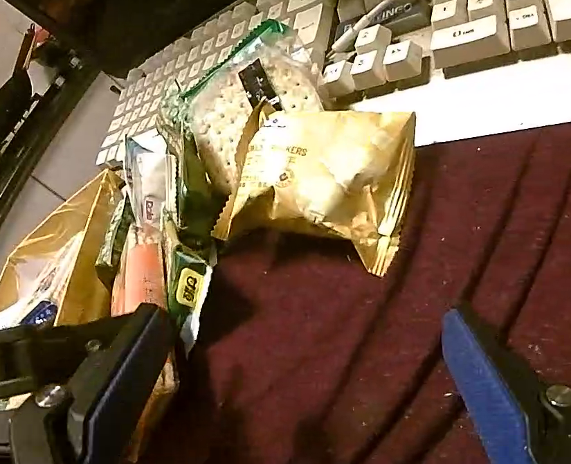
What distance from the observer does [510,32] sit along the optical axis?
5.51 inches

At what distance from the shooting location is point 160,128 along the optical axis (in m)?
0.26

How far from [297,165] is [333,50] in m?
0.09

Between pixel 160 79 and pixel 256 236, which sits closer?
pixel 256 236

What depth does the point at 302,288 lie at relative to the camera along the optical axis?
17.4cm

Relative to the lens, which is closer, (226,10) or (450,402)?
(450,402)

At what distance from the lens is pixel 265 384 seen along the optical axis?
16.1 centimetres

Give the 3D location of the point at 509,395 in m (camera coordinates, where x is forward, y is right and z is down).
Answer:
(0.072, 0.043, 0.033)

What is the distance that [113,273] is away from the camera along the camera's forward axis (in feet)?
0.77

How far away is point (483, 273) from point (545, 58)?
0.09 metres

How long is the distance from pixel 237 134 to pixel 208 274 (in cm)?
7.0

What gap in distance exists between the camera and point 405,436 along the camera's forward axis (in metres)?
0.11

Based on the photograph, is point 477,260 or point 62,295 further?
point 62,295

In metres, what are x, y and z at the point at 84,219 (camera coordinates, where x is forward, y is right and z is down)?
(0.348, -0.178, -0.008)

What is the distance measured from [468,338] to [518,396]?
2.4cm

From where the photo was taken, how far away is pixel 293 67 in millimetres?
194

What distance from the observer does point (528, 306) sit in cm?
10.9

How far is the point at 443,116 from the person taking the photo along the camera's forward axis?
0.17m

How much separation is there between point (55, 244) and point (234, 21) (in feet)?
0.89

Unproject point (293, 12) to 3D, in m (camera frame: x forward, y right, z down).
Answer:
(0.246, 0.004, -0.139)

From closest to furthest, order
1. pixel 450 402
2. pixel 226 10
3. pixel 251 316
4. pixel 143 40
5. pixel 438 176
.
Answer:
pixel 450 402 < pixel 438 176 < pixel 251 316 < pixel 226 10 < pixel 143 40

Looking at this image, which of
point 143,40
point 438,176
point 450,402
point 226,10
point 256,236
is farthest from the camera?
point 143,40

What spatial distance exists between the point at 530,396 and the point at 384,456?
0.197 feet
